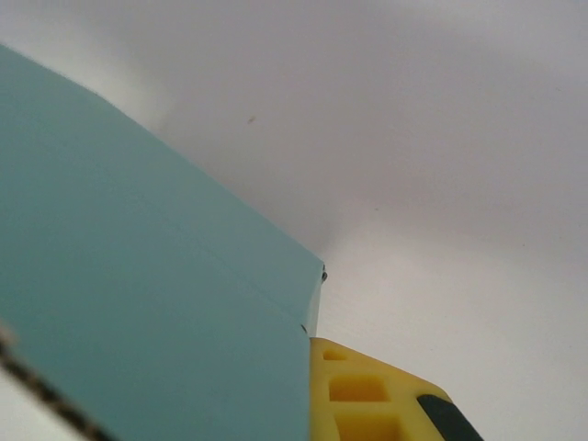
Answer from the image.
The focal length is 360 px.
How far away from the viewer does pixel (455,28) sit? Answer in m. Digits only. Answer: 0.232
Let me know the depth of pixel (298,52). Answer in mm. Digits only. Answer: 234
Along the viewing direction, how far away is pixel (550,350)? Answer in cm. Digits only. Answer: 20.8
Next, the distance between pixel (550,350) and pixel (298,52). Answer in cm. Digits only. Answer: 23.9
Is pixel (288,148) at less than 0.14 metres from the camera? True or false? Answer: false
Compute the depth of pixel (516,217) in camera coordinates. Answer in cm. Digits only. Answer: 21.7
